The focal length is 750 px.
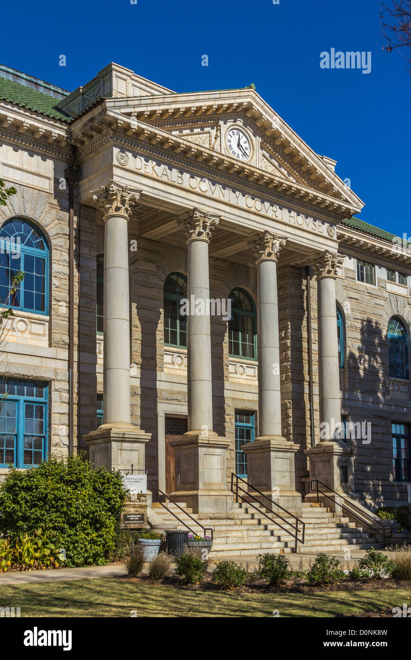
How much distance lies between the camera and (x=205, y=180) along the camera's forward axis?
81.0 feet

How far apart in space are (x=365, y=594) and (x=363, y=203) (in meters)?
20.3

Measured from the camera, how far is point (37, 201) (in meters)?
22.5

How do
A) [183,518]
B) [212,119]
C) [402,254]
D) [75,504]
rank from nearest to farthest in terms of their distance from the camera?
[75,504], [183,518], [212,119], [402,254]

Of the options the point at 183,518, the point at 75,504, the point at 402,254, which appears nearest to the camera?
the point at 75,504

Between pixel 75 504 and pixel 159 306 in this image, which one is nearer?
pixel 75 504

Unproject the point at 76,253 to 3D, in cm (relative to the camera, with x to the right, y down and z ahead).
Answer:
(-400, -237, 2316)

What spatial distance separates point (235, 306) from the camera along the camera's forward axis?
29.7m

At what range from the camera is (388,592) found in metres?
12.6

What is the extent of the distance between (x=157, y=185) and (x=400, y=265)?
17.2 m

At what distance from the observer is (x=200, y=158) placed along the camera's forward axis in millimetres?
24188

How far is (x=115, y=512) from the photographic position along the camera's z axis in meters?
18.3

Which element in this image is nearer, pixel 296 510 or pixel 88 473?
pixel 88 473

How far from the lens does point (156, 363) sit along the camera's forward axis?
2580 centimetres

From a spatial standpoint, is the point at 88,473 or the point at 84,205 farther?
the point at 84,205

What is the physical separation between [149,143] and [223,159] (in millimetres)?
2865

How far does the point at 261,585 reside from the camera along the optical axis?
13.1 metres

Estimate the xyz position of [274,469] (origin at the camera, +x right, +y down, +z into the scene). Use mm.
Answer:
(2258, 4569, 24375)

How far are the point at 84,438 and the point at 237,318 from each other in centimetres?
1031

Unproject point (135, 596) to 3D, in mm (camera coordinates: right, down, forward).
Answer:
(-1086, 4153, 11641)

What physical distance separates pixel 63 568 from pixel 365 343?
20.5 m

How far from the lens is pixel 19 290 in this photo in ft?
71.5
